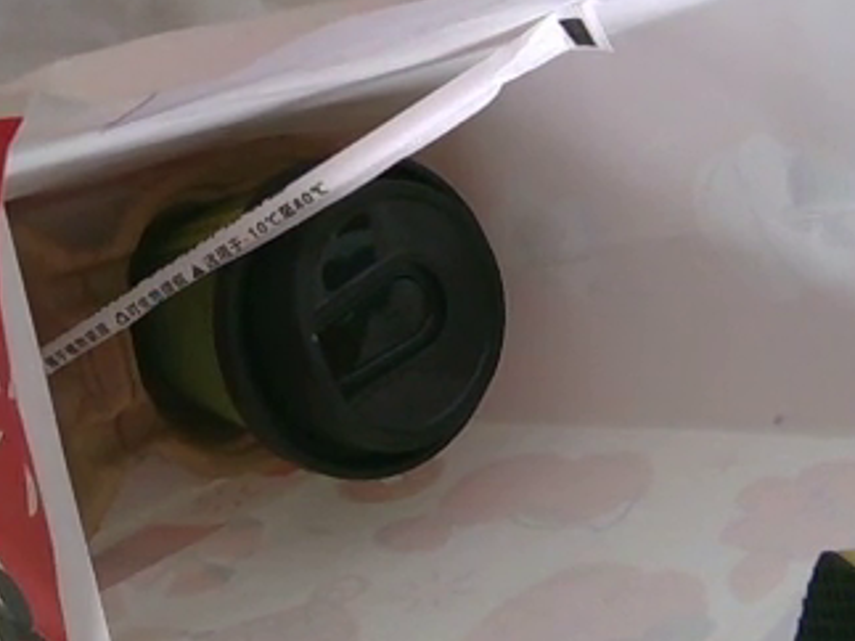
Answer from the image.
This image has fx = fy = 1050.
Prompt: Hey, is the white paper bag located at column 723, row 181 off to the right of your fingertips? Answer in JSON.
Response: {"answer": true}

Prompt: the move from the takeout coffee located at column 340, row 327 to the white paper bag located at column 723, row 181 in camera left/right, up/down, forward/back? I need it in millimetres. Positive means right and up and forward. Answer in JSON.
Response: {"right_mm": 95, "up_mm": 36, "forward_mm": -6}

